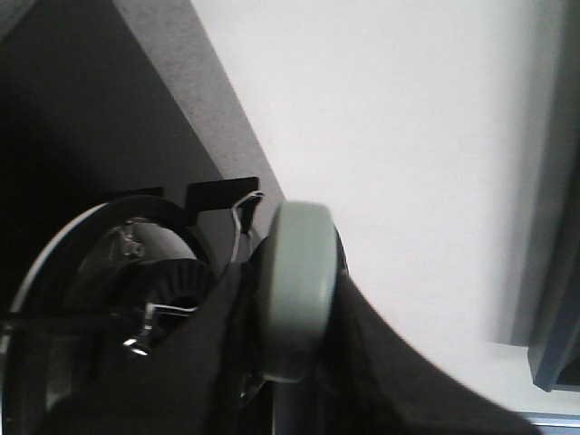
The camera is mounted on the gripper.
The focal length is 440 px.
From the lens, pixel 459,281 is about 65.0 centimetres away.
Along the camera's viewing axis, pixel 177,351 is 7.4 centimetres out.
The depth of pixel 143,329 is 15.7 centimetres.
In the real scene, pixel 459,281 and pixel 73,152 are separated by 57.4 centimetres, point to point.
